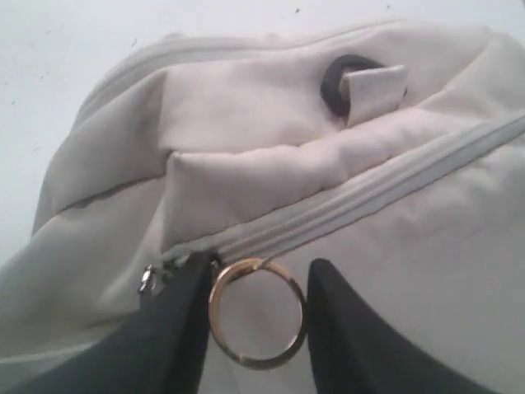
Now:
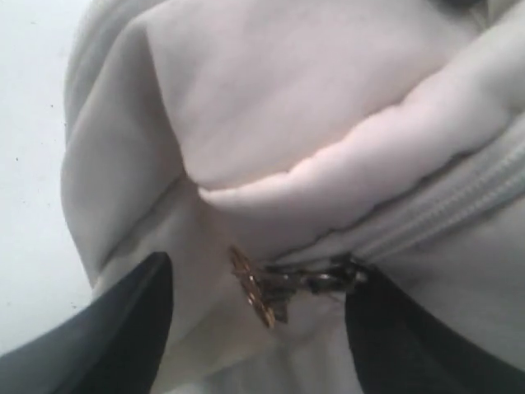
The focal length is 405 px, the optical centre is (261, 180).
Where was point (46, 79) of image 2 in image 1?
[12, 60]
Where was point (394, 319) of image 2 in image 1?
on the gripper
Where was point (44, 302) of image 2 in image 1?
out of view
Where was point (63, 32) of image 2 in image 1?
[41, 28]
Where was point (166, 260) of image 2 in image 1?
on the gripper
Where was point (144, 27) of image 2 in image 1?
[165, 72]
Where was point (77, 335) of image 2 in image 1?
on the gripper
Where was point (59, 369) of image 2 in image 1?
on the gripper
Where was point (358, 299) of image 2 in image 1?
on the gripper
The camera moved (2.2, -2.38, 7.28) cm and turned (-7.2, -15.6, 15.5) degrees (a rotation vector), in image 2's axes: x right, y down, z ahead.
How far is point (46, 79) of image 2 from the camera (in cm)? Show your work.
Same point in image 1: (12, 60)
Lens distortion: small
Corrected for the turn = (12, 60) rotated by (7.2, 15.6, -15.5) degrees = (112, 73)
Parallax in x = 112 - 46 = 66 px
Pixels from centre = 112 - 261 = -149 px
Depth = (focal length * move right - pixels from centre * move ahead) / parallax = (405 * 2.2 - (-149) * 7.28) / 66 = (891 - (-1084.72)) / 66 = 1975.72 / 66 = 29.9 cm
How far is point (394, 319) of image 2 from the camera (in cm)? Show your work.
Same point in image 1: it moves with the camera, so can't triangulate
Depth ≈ 8.7 cm
